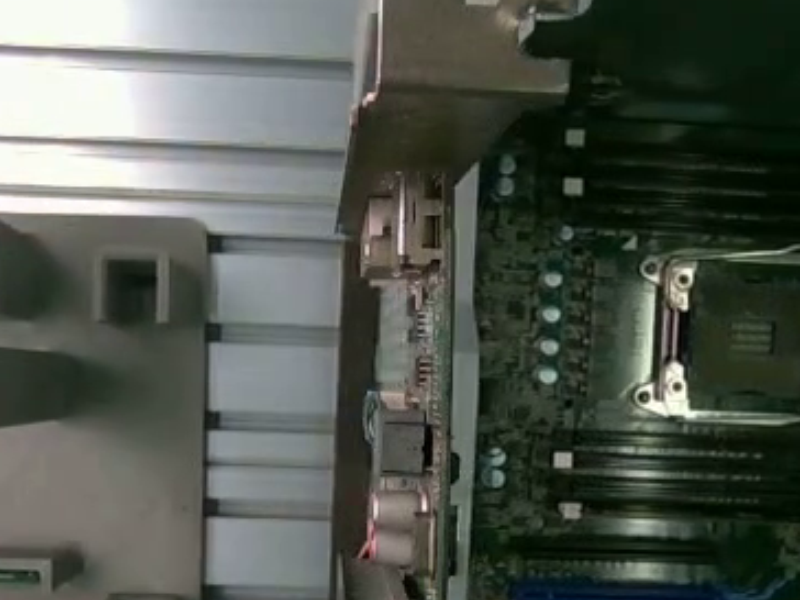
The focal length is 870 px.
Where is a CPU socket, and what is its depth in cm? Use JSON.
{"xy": [752, 324], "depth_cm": 37.7}
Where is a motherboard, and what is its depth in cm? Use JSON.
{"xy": [763, 495], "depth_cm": 38.2}
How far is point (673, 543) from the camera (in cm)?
38.2
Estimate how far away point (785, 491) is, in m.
0.382
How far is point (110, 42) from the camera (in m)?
0.383
